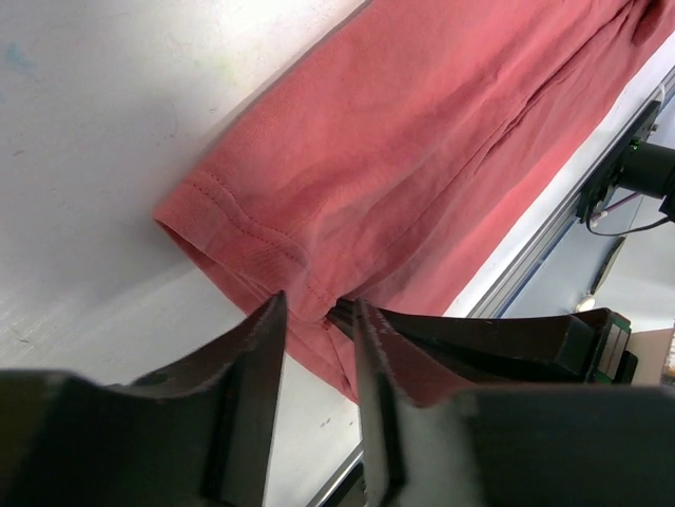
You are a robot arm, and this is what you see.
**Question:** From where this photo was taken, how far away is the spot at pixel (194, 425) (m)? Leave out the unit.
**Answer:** 0.061

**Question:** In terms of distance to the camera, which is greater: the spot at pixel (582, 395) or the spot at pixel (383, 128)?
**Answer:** spot at pixel (383, 128)

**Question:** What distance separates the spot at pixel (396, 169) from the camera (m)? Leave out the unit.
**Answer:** 0.196

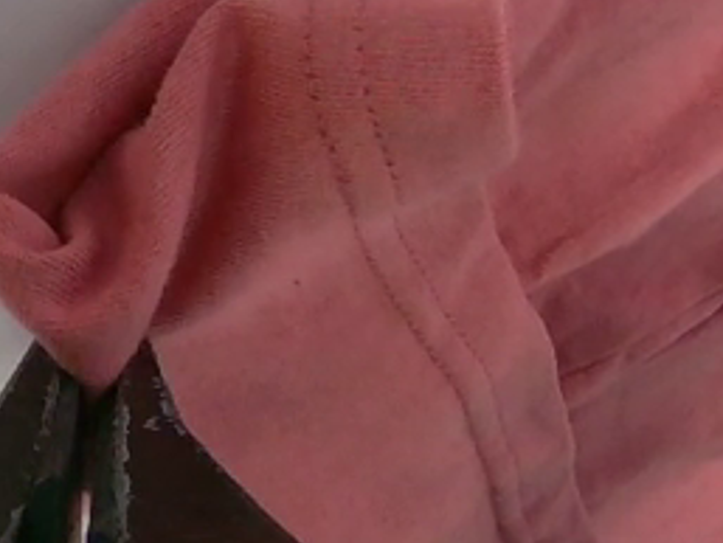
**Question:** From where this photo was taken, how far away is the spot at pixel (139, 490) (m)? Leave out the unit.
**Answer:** 0.088

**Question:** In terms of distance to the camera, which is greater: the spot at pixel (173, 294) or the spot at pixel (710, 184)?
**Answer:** spot at pixel (710, 184)

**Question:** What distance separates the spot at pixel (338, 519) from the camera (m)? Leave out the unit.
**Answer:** 0.204

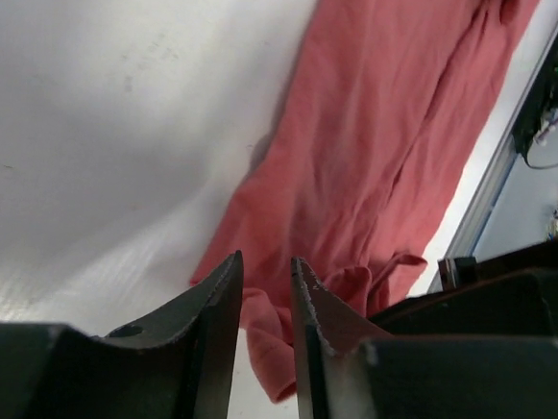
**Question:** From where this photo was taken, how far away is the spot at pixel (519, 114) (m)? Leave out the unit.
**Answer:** 0.478

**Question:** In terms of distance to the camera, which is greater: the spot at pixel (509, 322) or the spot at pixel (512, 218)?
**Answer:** spot at pixel (512, 218)

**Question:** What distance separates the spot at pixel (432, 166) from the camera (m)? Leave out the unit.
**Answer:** 0.316

